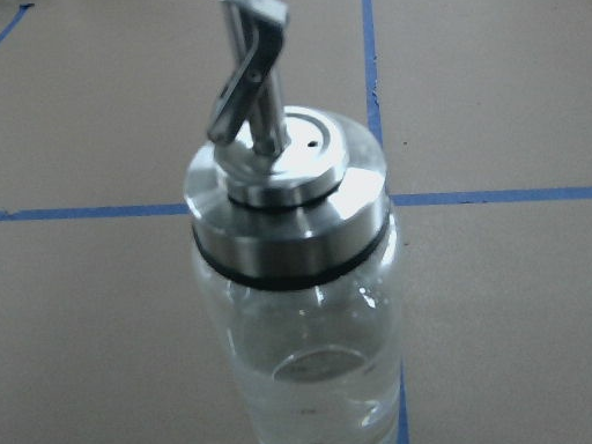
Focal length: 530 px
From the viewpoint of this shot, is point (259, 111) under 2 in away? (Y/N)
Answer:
N
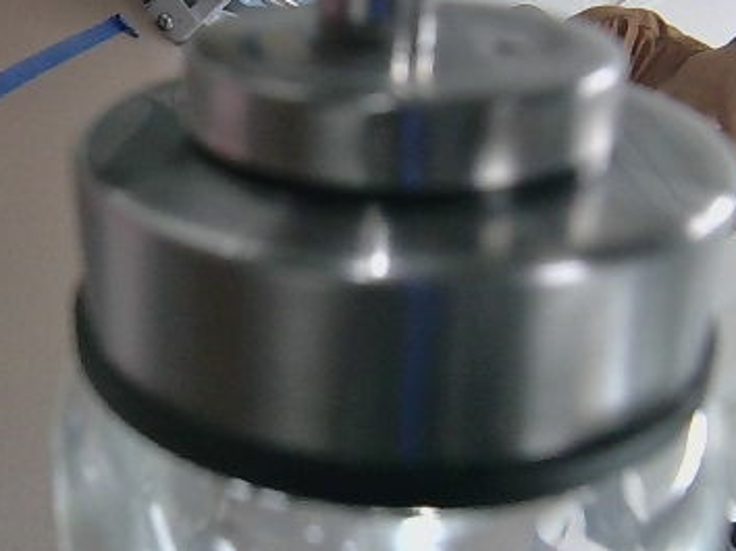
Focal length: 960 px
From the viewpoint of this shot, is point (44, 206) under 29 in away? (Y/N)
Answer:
Y
